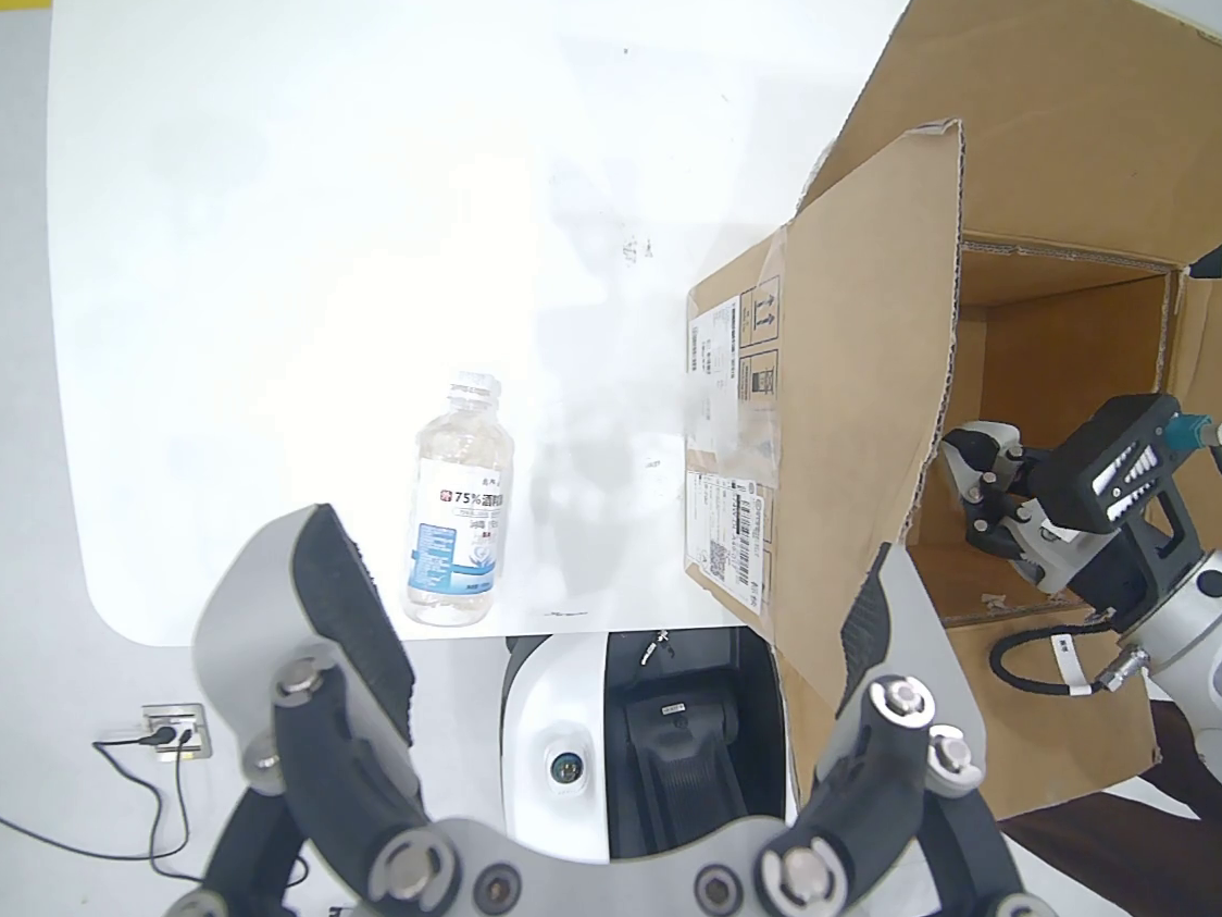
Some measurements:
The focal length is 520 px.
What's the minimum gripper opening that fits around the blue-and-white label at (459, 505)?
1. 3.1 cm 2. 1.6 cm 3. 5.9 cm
3. 5.9 cm
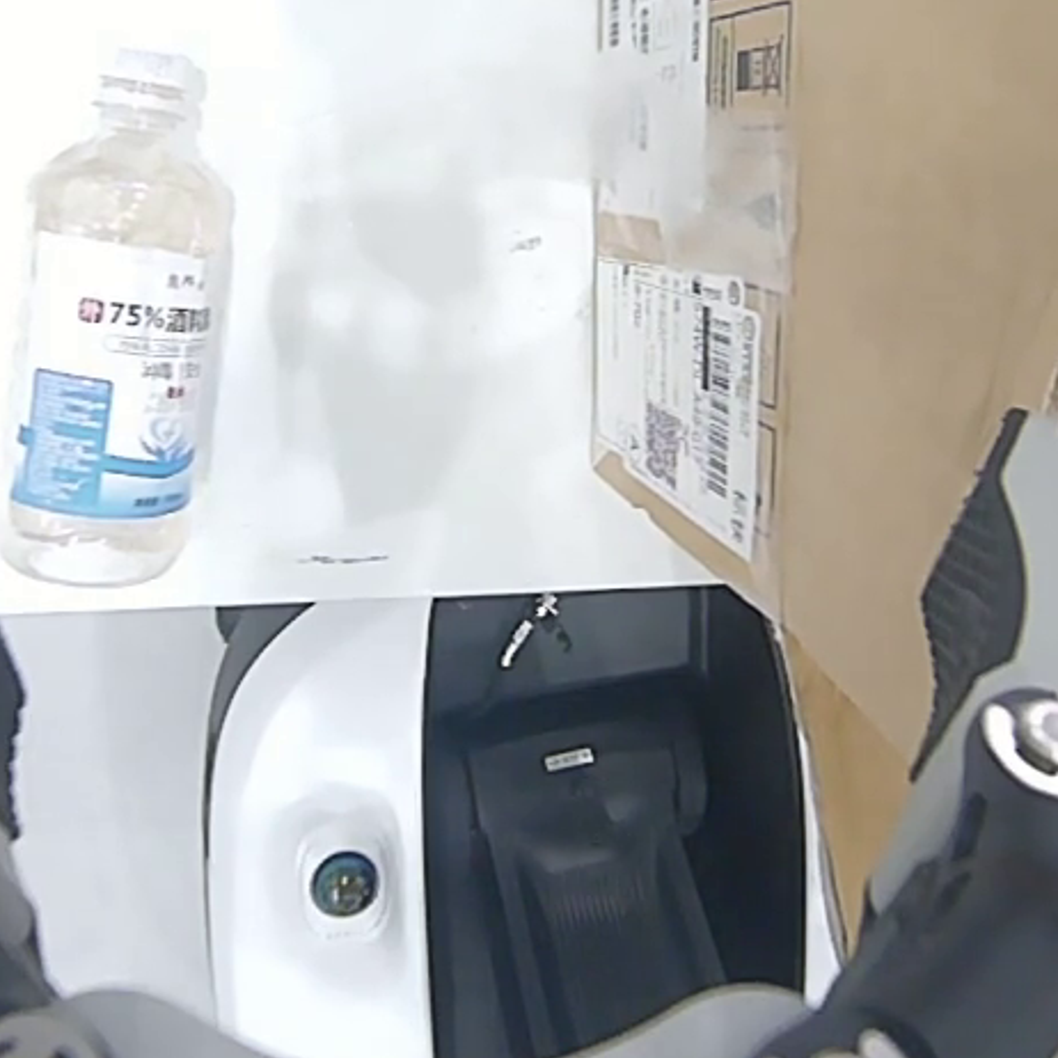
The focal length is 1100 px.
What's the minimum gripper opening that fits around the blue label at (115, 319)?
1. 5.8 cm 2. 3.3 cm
1. 5.8 cm
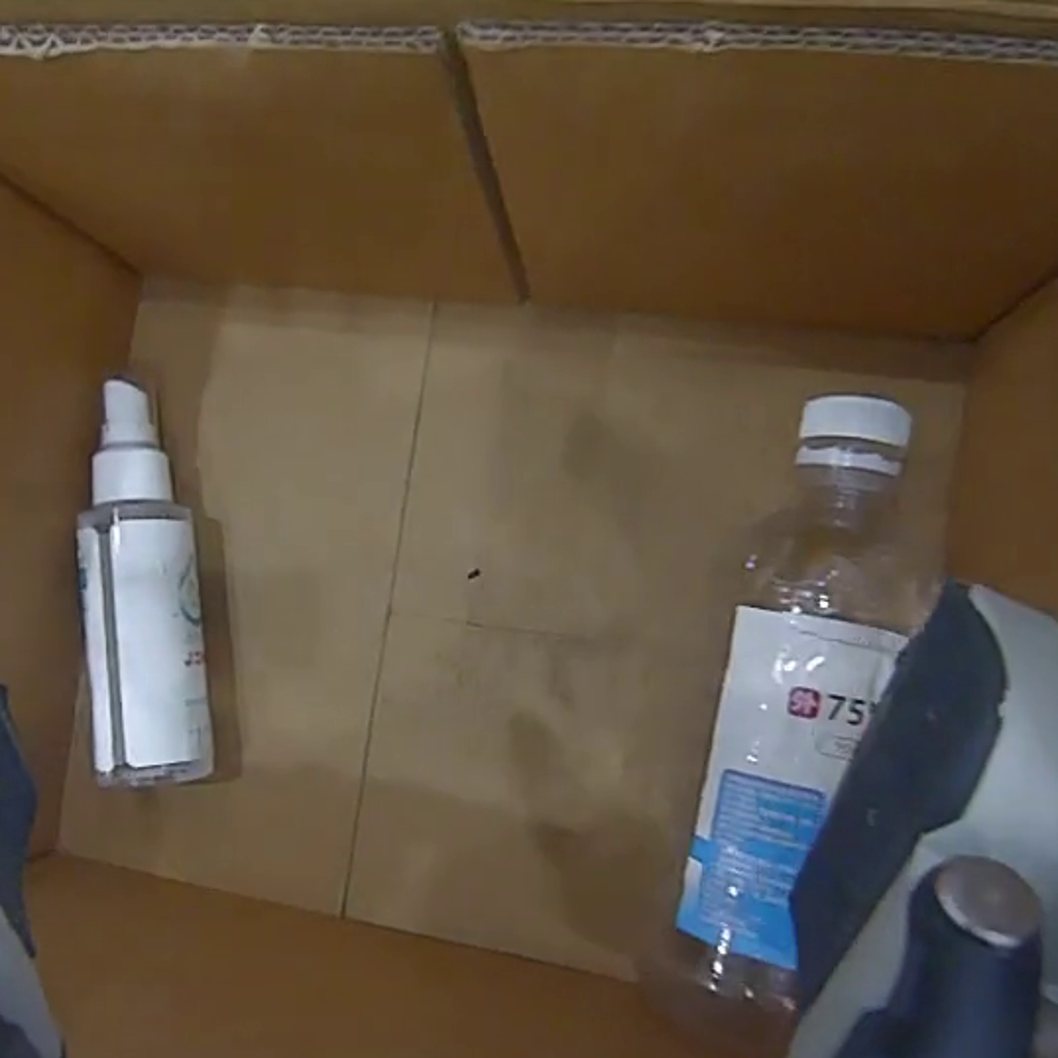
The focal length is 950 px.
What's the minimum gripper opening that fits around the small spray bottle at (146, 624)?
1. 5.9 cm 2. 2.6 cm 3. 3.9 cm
3. 3.9 cm
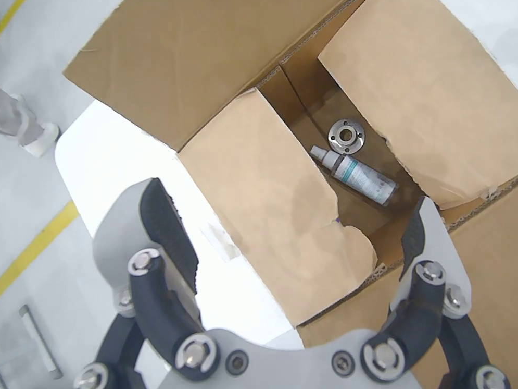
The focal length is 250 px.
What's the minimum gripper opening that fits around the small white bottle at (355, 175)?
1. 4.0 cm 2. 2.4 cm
1. 4.0 cm
